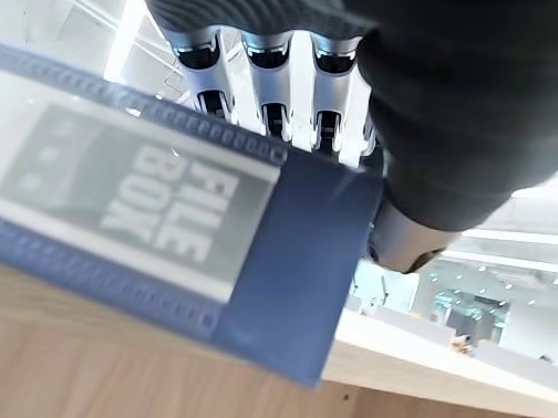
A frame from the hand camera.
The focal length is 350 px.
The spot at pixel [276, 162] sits 0.085 m from the camera.
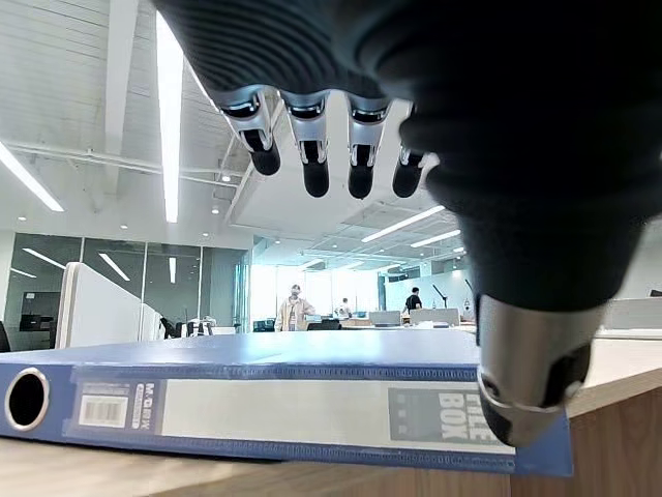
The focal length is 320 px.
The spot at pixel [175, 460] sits 0.129 m from the camera.
